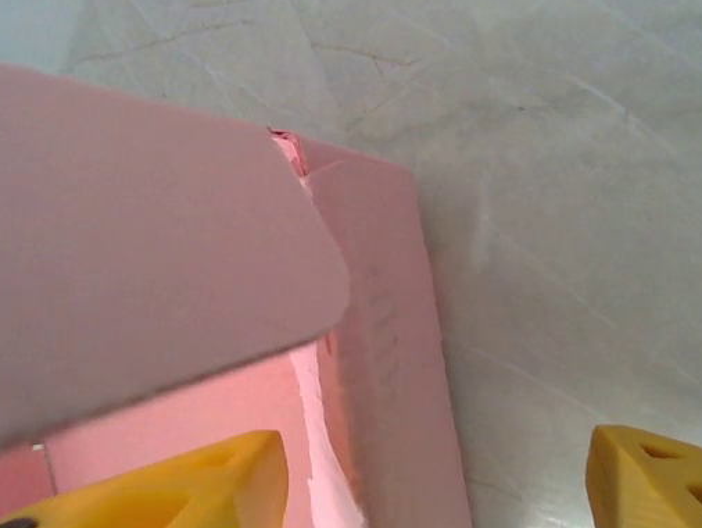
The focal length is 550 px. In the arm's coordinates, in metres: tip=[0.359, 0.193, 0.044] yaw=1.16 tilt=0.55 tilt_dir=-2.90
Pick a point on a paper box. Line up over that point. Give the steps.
Paper box: pixel (357, 403)
Spot straight below the gripper: (483, 404)
Error right in the image ~ -0.011 m
Error up in the image ~ 0.010 m
Image right, in the arm's axes = (cos(yaw), sin(yaw)) = (cos(1.16), sin(1.16)) = (0.399, 0.917)
Image up, in the arm's axes = (-sin(yaw), cos(yaw)) = (-0.917, 0.399)
Move = error right * image right + error up * image up = -0.011 * (0.399, 0.917) + 0.010 * (-0.917, 0.399) = (-0.014, -0.006) m
Target = tip + move = (0.359, 0.193) + (-0.014, -0.006) = (0.345, 0.187) m
Length of the move = sqrt((-0.014)**2 + (-0.006)**2) = 0.015 m
Lined up to begin with (within 0.02 m)? 0.015 < 0.02, so yes
